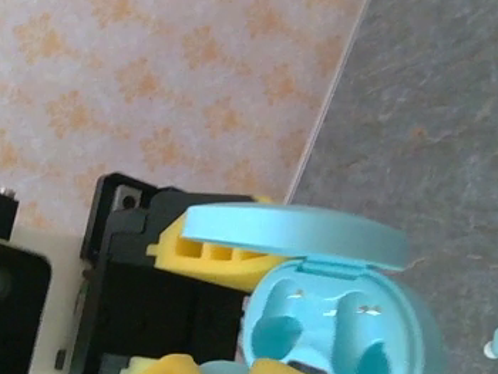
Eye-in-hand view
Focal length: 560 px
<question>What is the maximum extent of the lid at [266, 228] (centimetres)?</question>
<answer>approx. 5 centimetres</answer>
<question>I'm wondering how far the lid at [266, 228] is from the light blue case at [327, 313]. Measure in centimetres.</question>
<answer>approx. 4 centimetres</answer>
